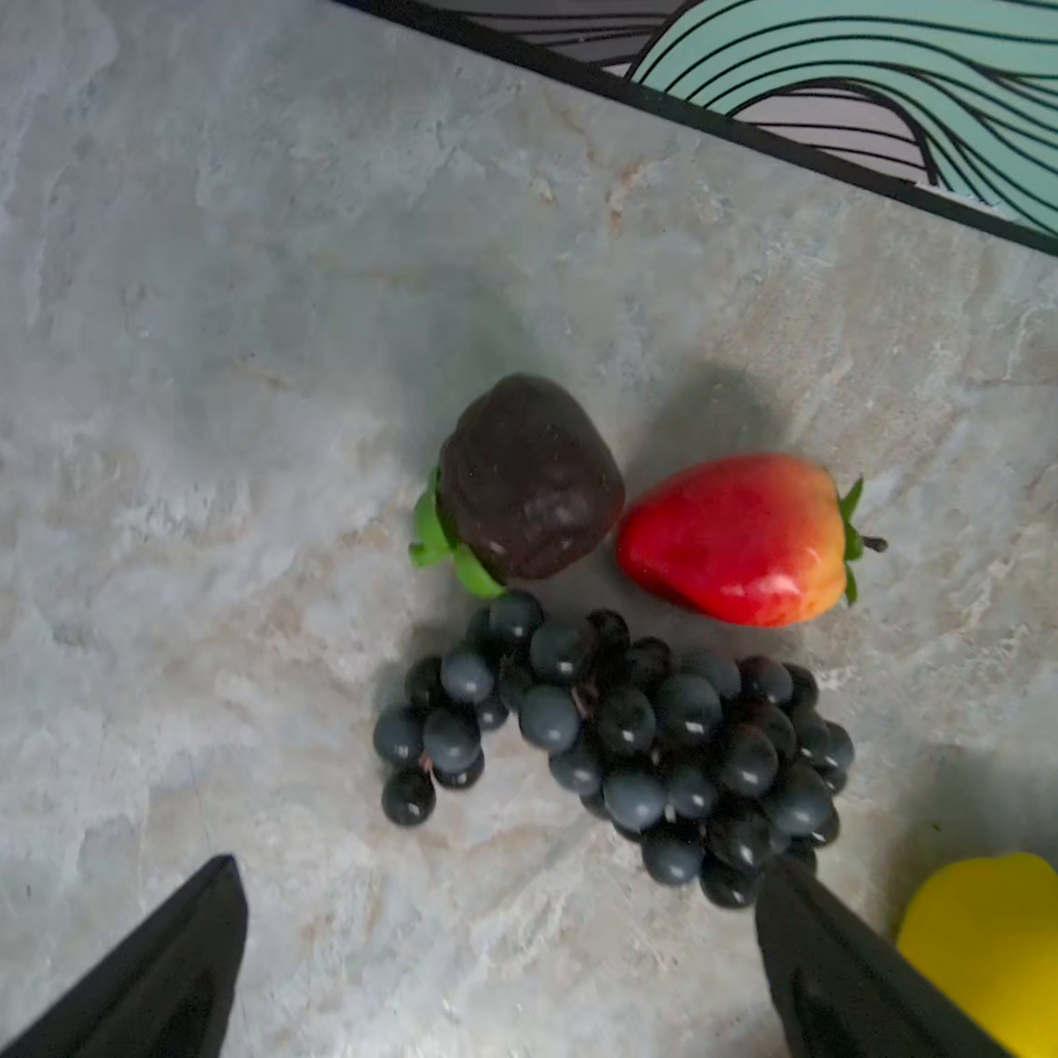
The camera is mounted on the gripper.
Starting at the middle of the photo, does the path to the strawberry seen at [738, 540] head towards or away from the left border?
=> away from
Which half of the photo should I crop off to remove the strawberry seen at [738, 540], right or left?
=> right
